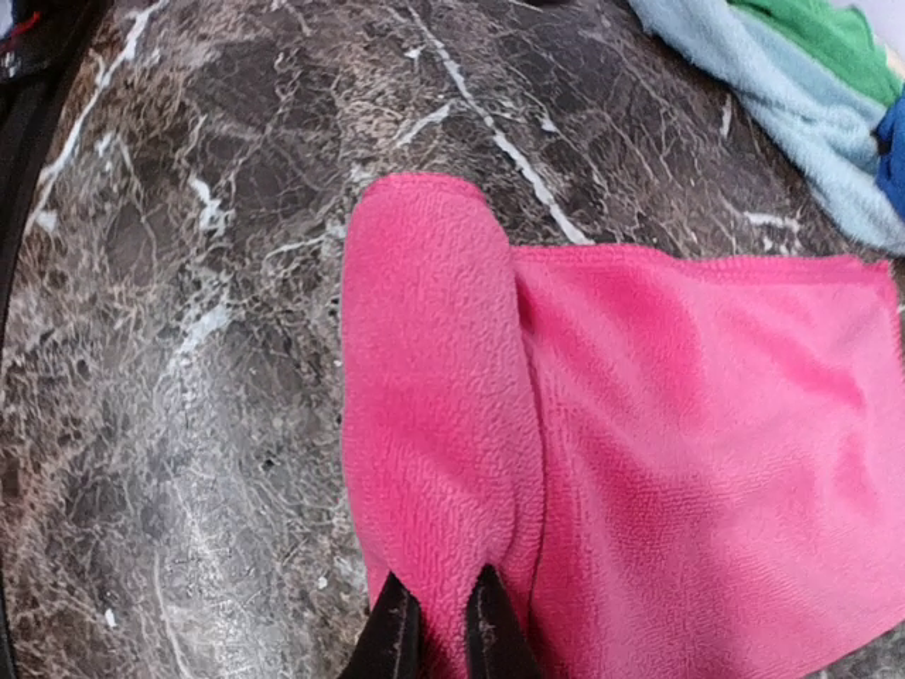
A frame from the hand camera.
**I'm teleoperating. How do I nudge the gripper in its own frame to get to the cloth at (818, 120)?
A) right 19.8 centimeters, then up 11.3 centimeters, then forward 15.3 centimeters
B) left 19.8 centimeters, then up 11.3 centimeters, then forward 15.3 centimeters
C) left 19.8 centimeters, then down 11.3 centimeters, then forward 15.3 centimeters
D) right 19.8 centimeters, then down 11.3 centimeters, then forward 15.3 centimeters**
A

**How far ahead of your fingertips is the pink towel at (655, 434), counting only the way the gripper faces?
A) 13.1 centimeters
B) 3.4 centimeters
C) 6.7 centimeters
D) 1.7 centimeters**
B

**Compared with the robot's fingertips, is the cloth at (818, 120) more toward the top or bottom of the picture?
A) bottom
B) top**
B

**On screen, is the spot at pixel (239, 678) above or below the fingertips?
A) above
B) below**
B

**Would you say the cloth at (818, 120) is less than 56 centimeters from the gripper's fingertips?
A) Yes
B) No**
A

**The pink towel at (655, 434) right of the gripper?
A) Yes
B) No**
A

